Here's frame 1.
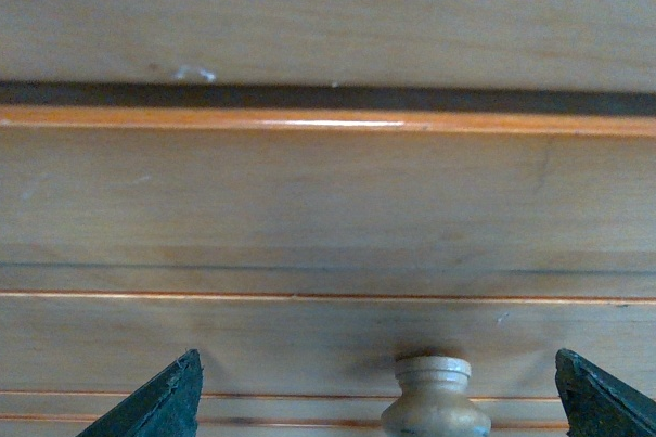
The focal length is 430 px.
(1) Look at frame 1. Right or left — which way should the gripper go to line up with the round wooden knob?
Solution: right
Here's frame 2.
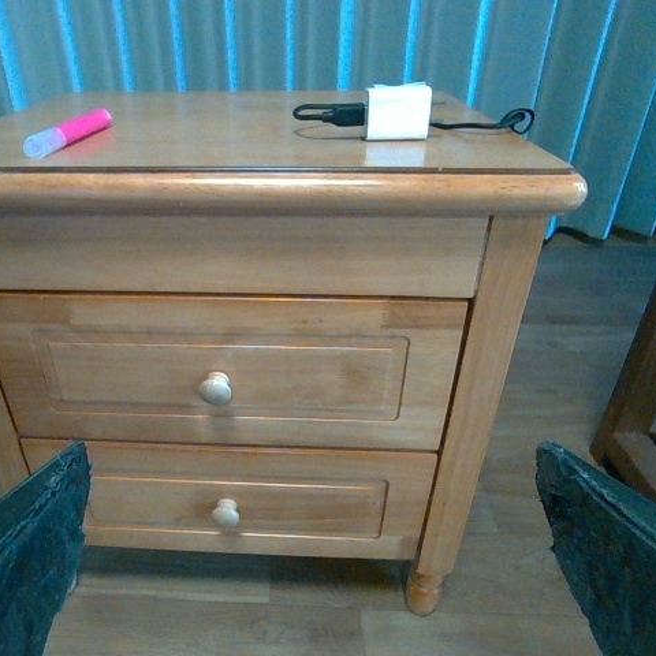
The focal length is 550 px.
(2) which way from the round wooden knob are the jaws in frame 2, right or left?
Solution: right
